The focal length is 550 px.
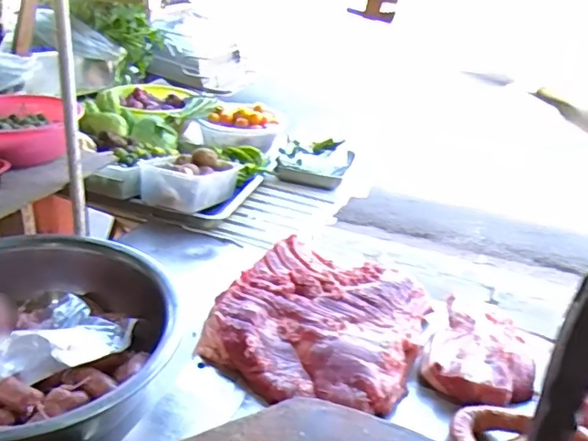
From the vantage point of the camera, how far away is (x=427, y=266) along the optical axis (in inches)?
104.43

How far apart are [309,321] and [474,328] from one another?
249 mm

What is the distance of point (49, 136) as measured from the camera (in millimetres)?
956

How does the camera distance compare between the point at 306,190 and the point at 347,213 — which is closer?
the point at 306,190

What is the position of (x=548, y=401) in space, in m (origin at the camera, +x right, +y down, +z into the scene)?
(0.150, 0.107, 0.335)

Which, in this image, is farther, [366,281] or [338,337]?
[366,281]

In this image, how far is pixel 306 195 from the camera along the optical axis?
1390mm

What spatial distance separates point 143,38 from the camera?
5.094 feet

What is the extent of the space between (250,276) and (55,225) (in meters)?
0.96

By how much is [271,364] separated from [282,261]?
241mm

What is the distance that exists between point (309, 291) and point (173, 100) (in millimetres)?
956

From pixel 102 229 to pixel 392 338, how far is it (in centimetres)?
128.5

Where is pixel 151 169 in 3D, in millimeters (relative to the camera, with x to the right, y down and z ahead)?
(-291, -104, 1102)

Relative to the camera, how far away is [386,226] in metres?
2.91

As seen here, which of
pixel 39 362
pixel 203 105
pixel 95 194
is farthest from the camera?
pixel 203 105

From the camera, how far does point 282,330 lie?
2.625ft

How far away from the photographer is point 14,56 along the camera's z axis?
1312 mm

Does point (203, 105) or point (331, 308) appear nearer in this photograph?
point (331, 308)

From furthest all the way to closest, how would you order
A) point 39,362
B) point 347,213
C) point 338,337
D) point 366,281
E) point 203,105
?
point 347,213
point 203,105
point 366,281
point 338,337
point 39,362

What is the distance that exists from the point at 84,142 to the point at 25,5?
0.43m

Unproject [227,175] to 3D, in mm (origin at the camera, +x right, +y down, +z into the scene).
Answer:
(-149, -100, 1226)

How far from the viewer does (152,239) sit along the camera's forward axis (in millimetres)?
1081

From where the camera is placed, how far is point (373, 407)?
714 millimetres
